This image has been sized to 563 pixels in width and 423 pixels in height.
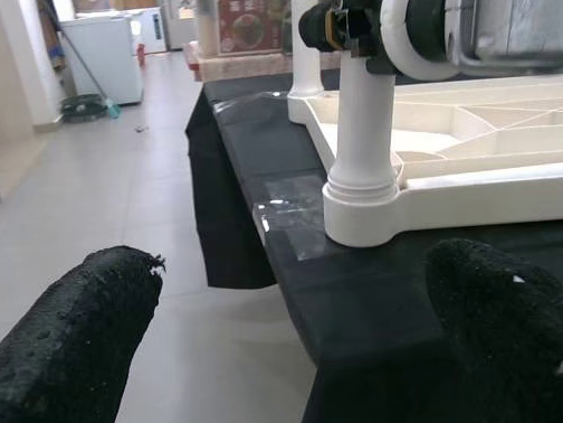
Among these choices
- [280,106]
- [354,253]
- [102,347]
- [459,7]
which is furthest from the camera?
[280,106]

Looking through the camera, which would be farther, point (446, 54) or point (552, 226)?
point (552, 226)

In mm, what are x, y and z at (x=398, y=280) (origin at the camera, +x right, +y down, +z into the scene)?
(74, 45, 295)

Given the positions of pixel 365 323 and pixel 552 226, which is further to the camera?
pixel 552 226

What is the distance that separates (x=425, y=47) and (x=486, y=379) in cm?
18.1

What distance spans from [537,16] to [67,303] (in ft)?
0.598

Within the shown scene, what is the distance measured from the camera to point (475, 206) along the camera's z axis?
33.4 centimetres

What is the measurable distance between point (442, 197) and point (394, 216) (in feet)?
0.121

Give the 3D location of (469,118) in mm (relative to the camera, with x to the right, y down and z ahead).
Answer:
(200, -99, 499)

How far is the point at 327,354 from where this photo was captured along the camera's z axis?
241mm

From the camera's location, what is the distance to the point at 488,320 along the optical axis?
0.080m

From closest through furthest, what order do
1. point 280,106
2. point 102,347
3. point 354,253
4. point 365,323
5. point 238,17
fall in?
1. point 102,347
2. point 365,323
3. point 354,253
4. point 280,106
5. point 238,17

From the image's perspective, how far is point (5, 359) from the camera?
0.058 metres

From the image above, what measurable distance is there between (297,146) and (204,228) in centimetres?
64.7

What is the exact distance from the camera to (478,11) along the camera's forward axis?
0.615ft

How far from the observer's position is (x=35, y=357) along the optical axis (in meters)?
0.059

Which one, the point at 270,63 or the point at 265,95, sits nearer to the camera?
the point at 265,95

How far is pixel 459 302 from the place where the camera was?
0.293 ft

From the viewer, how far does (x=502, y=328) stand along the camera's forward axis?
7.7 cm

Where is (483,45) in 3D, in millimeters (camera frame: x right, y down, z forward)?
(80, -66, 186)

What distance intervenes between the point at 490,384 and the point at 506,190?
0.926 feet

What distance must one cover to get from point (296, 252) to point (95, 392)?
10.42 inches

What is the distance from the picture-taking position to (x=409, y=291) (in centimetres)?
28.4
